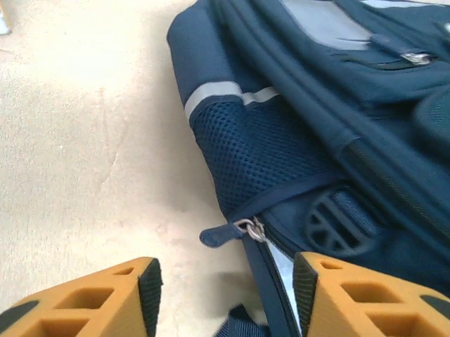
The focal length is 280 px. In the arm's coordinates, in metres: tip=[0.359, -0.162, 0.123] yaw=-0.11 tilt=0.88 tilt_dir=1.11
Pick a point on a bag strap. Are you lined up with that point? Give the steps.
Bag strap: at (240, 324)
Where the gripper would land if lowered straight down: (163, 267)
Offset right in the picture ~ 0.056 m
Offset up in the picture ~ -0.038 m
Picture right, in the arm's axes = (cos(yaw), sin(yaw)) = (cos(-0.11), sin(-0.11)) = (0.994, -0.110)
Picture up, in the arm's axes = (-sin(yaw), cos(yaw)) = (0.110, 0.994)
Move = offset right * picture right + offset up * picture up = 0.056 * (0.994, -0.110) + (-0.038) * (0.110, 0.994) = (0.051, -0.044) m
Target = tip + move = (0.359, -0.162) + (0.051, -0.044) = (0.410, -0.206) m
Distance to move = sqrt(0.051**2 + (-0.044)**2) = 0.067 m
Lined up (within 0.02 m)? 0.067 >= 0.02, so no
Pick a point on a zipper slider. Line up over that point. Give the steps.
Zipper slider: at (216, 236)
Where the gripper would land if lowered straight down: (163, 267)
Offset right in the picture ~ 0.019 m
Offset up in the picture ~ 0.016 m
Picture right, in the arm's axes = (cos(yaw), sin(yaw)) = (cos(-0.11), sin(-0.11)) = (0.994, -0.110)
Picture up, in the arm's axes = (-sin(yaw), cos(yaw)) = (0.110, 0.994)
Move = offset right * picture right + offset up * picture up = 0.019 * (0.994, -0.110) + 0.016 * (0.110, 0.994) = (0.021, 0.014) m
Target = tip + move = (0.359, -0.162) + (0.021, 0.014) = (0.380, -0.148) m
Distance to move = sqrt(0.021**2 + 0.014**2) = 0.025 m
Lined up already (within 0.02 m)? 0.025 >= 0.02, so no
